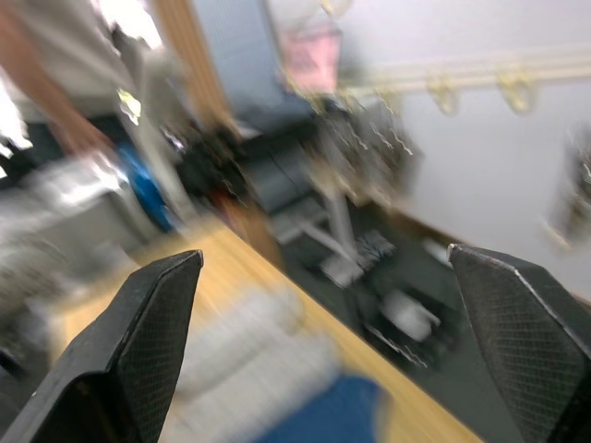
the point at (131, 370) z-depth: 6 cm
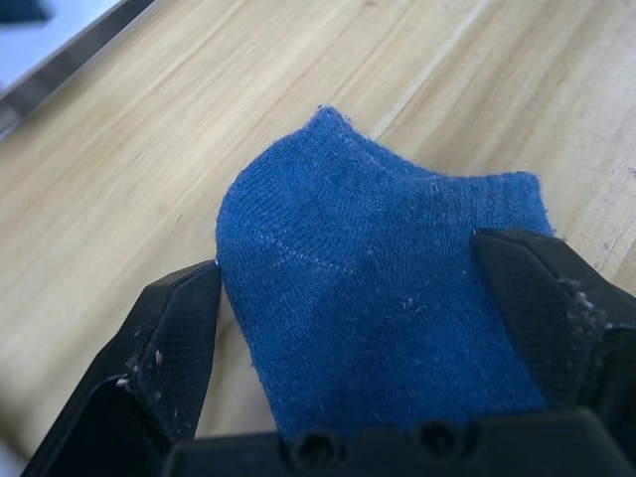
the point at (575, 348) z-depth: 7 cm
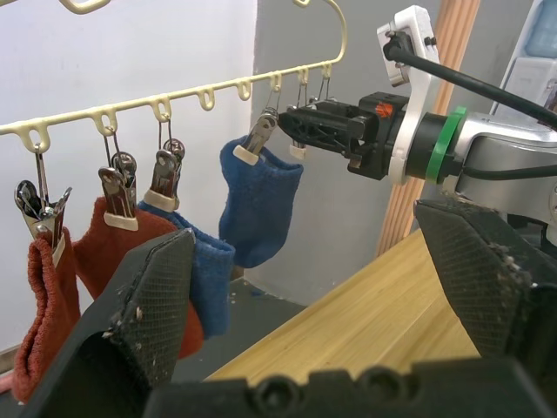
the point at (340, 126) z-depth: 23 cm
